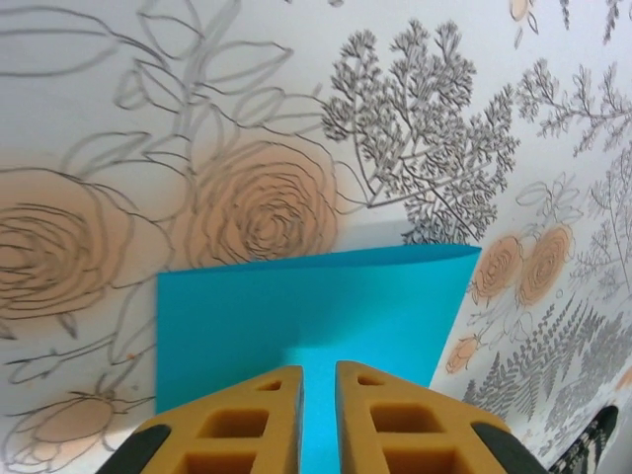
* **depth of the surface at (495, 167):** 12.5 cm
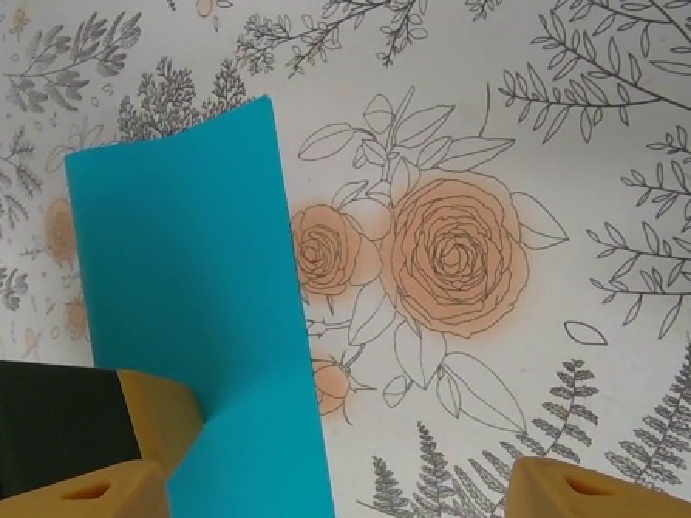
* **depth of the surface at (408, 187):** 15.6 cm
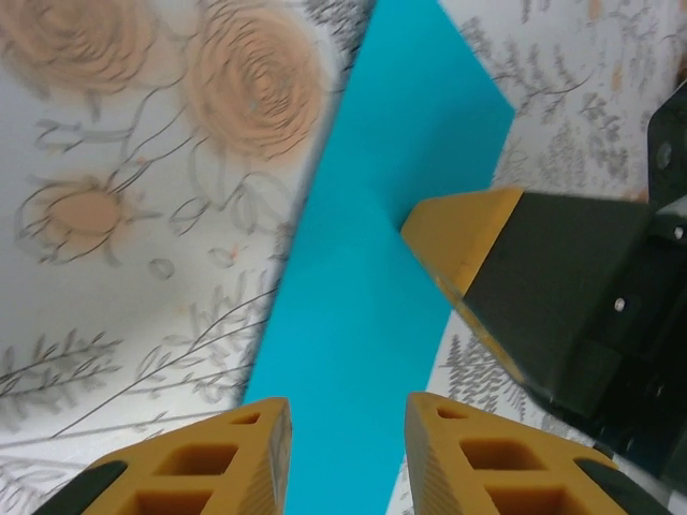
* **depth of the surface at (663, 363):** 10.6 cm
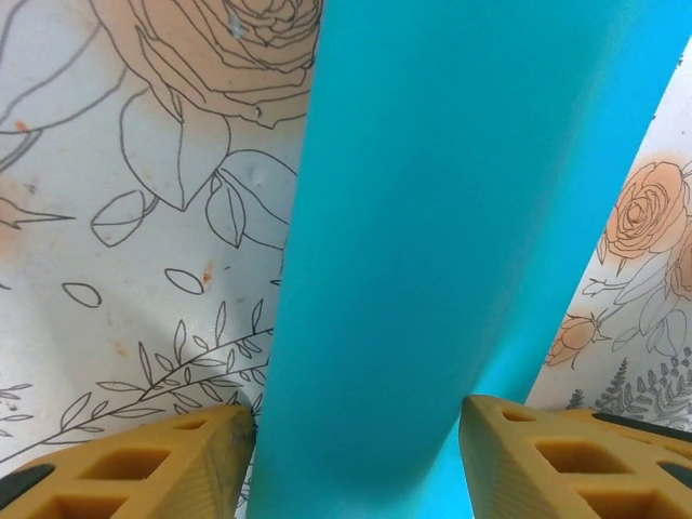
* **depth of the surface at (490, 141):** 7.4 cm
